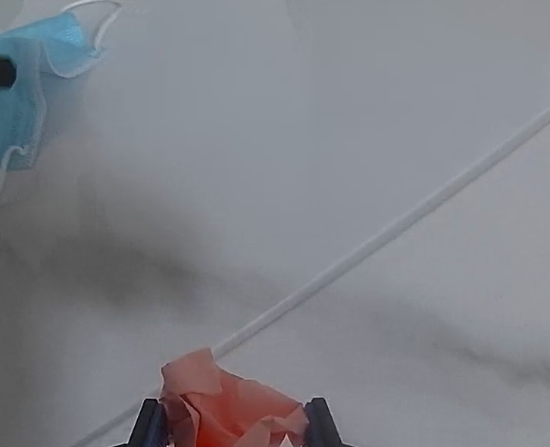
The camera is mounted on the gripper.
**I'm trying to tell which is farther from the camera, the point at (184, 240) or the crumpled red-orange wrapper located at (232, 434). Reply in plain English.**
Comparing the crumpled red-orange wrapper located at (232, 434) and the point at (184, 240), the more distant object is the point at (184, 240).

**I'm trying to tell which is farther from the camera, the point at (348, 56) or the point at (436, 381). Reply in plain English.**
Comparing the point at (436, 381) and the point at (348, 56), the more distant object is the point at (348, 56).

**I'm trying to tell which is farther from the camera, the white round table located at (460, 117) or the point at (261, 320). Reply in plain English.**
Comparing the point at (261, 320) and the white round table located at (460, 117), the more distant object is the white round table located at (460, 117).

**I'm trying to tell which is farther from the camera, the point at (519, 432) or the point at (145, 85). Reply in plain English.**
Comparing the point at (145, 85) and the point at (519, 432), the more distant object is the point at (145, 85).

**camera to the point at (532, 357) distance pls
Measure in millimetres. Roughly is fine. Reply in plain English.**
The camera's distance to the point at (532, 357) comes out to 161 mm.

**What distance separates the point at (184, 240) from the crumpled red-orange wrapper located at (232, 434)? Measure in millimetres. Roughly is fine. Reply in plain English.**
The 3D distance between the point at (184, 240) and the crumpled red-orange wrapper located at (232, 434) comes to 118 mm.

